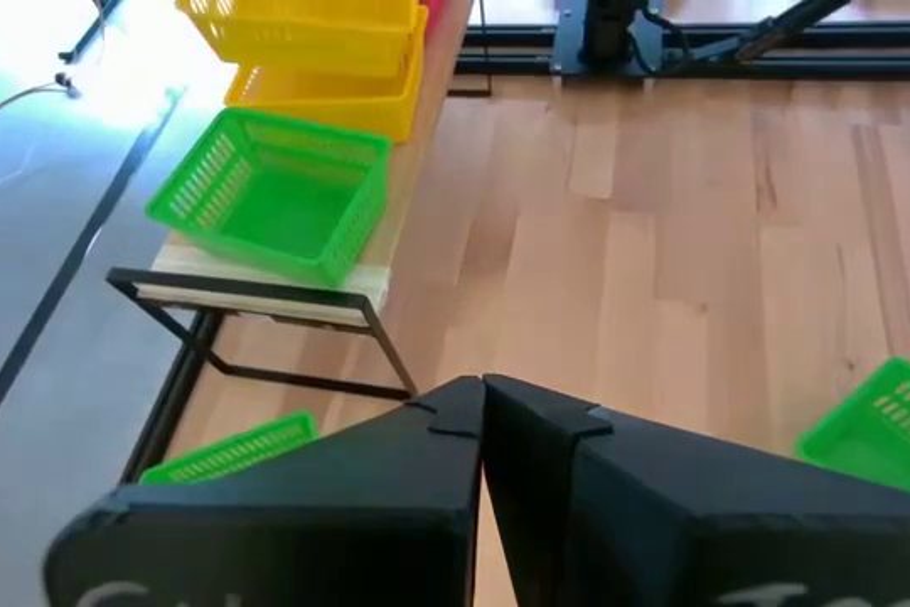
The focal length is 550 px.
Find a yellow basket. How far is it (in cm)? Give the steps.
Location: (342, 36)
Edges: (206, 38), (408, 38)
Span in the image = 408 - 206 = 202 px
Real span ≈ 16.3 cm
Depth = focal length × real span / span in the image = 550 × 16.3 / 202 = 44.4 cm
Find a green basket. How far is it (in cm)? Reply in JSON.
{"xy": [275, 193], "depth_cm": 45.2}
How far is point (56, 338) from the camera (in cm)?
178.4
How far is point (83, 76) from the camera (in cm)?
267.8
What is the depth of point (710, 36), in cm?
66.5
